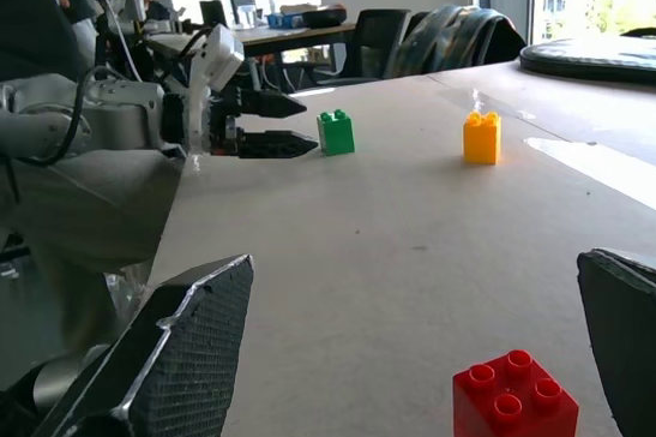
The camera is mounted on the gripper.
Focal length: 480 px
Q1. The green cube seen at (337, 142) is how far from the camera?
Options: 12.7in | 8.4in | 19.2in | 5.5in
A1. 19.2in

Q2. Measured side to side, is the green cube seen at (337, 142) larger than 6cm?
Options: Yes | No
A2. No

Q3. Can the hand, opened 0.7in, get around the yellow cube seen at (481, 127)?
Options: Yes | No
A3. No

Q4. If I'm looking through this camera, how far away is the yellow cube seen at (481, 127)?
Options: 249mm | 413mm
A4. 413mm

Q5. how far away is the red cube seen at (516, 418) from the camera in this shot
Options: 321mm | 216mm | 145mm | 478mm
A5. 145mm

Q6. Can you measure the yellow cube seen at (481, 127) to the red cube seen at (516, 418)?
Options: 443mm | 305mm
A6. 305mm

